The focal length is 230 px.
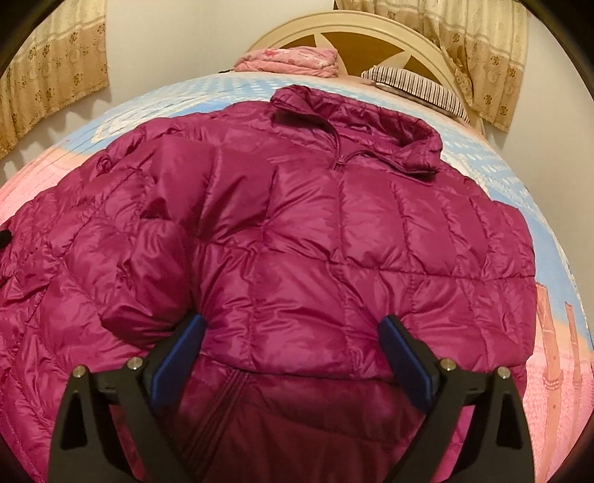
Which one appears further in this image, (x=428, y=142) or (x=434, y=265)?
(x=428, y=142)

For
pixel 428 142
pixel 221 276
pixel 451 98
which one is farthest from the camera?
pixel 451 98

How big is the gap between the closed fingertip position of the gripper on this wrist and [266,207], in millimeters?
70

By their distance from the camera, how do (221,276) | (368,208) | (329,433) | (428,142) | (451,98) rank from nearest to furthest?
(329,433) → (221,276) → (368,208) → (428,142) → (451,98)

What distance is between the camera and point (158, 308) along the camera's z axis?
0.088 m

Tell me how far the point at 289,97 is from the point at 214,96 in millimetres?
372

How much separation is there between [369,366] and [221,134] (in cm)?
23.5

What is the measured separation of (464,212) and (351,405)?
0.182 meters

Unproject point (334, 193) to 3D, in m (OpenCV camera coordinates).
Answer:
(0.031, -0.043, 0.156)

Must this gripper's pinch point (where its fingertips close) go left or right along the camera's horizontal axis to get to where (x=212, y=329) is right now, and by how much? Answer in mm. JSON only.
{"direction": "left", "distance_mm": 39}

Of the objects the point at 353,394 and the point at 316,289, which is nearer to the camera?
the point at 353,394

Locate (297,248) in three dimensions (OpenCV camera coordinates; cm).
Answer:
(0.4, -0.4, 13.0)

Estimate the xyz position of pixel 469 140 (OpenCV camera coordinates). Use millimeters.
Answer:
(654, -415, 557)

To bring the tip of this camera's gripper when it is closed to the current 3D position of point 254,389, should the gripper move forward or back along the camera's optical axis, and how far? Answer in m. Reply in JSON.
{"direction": "back", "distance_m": 0.042}

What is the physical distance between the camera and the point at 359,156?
0.229 m

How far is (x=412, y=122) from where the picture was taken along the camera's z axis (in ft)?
0.822

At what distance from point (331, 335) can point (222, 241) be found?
0.076 metres

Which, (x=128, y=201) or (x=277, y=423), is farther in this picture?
(x=128, y=201)

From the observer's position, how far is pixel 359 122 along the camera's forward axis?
0.292 m

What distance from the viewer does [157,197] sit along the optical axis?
3.88 inches

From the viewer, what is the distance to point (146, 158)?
0.157 meters

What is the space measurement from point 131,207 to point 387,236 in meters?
0.170

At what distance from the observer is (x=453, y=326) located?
0.102 meters

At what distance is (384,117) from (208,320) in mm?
345

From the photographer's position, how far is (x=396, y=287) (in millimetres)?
116

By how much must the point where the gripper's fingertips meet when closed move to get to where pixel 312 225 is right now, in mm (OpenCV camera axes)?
(13, -54, 10)

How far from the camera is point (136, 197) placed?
130mm
